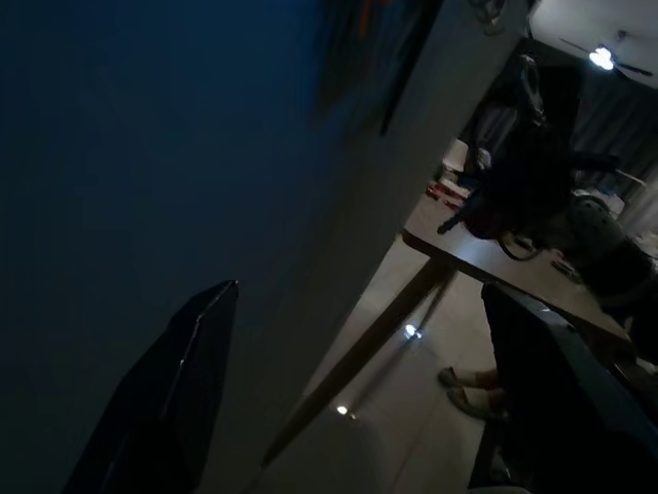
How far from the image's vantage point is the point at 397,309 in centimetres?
77.4

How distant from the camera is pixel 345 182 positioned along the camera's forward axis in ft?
1.194

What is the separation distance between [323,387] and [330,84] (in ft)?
2.279

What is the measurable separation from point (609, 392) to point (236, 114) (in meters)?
0.189

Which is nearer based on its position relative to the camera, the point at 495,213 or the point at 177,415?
the point at 177,415

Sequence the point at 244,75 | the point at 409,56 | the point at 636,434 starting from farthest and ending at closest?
the point at 409,56 → the point at 244,75 → the point at 636,434

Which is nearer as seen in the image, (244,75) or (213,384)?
(213,384)

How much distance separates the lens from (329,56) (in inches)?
9.28

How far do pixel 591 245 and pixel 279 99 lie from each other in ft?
1.077

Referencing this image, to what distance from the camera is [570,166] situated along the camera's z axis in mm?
310

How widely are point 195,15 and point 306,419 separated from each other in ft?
2.691

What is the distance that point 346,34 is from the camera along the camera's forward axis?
0.235 m

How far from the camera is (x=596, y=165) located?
0.309 m

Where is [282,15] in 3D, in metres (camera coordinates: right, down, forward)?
(-0.023, -0.109, 0.192)

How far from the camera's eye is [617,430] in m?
0.059

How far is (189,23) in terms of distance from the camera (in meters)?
0.156

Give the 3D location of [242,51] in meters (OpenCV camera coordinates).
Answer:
(-0.040, -0.088, 0.185)

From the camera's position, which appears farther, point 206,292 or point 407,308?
point 407,308

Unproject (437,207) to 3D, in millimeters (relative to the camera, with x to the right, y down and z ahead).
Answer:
(234, -87, 898)

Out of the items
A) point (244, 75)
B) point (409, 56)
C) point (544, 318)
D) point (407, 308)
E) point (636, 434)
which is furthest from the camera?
point (407, 308)

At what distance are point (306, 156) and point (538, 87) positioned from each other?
20.8cm

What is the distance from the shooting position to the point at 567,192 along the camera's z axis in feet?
1.051

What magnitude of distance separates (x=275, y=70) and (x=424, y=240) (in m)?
0.491
